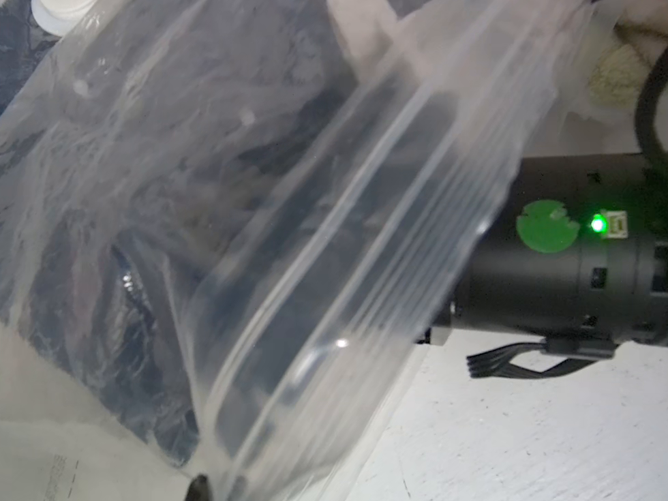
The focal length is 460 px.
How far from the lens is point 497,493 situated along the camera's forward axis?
27.0 cm

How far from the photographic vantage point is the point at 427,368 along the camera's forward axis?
0.281m

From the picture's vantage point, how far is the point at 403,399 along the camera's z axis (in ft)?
0.904

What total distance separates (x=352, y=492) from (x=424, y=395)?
0.209 ft

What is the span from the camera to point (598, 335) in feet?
0.538

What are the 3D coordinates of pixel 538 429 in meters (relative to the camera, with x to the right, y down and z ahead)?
(0.103, 0.089, 0.279)

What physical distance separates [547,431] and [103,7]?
1.103 feet

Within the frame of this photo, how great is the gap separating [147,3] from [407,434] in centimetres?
27.7

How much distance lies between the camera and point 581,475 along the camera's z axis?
0.904ft

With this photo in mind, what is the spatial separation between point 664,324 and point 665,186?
0.123 feet

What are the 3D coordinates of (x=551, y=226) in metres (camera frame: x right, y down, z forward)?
(0.061, -0.007, 0.155)

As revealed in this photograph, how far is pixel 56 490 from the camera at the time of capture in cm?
24.1

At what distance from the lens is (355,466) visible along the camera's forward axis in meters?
0.263

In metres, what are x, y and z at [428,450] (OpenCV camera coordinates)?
(0.047, 0.101, 0.271)

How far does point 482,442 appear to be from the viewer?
0.274 metres

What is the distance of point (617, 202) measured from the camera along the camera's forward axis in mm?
157
